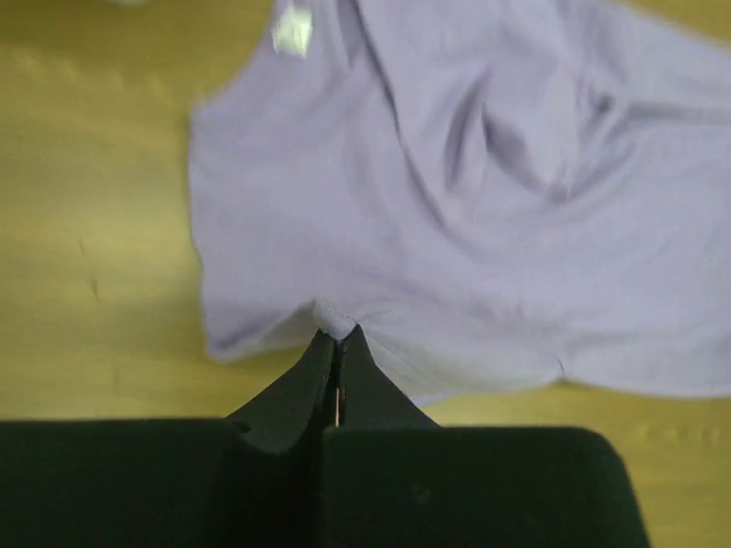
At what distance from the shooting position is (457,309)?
368 millimetres

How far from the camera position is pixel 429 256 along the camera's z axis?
362 mm

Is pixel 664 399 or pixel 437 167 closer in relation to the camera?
pixel 437 167

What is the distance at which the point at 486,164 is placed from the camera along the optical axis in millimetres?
378

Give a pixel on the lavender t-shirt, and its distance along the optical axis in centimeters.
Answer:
[485, 216], 37.4 centimeters

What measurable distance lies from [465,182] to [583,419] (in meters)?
0.218

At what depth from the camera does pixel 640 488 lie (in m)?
0.421

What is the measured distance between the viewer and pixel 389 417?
8.0 centimetres

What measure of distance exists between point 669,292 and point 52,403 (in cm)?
47.9

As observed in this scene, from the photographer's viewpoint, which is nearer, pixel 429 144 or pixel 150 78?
pixel 150 78

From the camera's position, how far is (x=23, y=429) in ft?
0.112

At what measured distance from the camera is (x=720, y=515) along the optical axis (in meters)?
0.449

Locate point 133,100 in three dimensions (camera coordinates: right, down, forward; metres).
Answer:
(-0.145, -0.108, 0.305)

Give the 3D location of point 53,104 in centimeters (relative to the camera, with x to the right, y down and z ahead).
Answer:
(-18.7, -10.2, 29.1)

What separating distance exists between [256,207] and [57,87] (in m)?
0.137

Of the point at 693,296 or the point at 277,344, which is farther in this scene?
the point at 693,296

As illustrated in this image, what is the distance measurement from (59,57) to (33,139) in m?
0.053

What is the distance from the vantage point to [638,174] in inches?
16.60
